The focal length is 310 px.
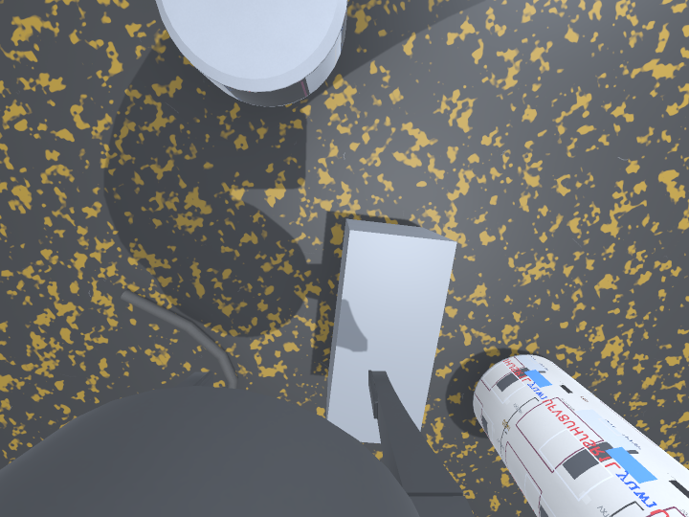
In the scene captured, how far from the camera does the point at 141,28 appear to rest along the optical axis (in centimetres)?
16.4

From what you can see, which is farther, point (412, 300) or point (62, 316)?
point (62, 316)

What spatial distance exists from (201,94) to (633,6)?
242mm

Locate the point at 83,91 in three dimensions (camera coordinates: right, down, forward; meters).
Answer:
(-0.144, -0.092, 0.170)

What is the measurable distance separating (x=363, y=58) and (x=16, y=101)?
193 millimetres

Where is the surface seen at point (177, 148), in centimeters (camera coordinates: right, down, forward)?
(-9.6, -6.3, 17.8)

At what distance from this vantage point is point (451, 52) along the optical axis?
6.72 inches

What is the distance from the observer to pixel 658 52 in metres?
0.173

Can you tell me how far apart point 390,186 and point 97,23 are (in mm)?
180

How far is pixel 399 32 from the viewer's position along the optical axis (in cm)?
16.8

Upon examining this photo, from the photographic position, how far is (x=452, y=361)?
211 mm

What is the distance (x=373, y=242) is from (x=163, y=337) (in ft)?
0.522

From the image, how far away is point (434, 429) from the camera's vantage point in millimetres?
223

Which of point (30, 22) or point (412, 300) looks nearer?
point (412, 300)

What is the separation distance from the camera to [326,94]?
174mm

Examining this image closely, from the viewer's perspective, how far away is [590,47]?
0.172 m

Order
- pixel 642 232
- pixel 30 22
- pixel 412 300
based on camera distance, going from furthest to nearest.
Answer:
1. pixel 642 232
2. pixel 30 22
3. pixel 412 300
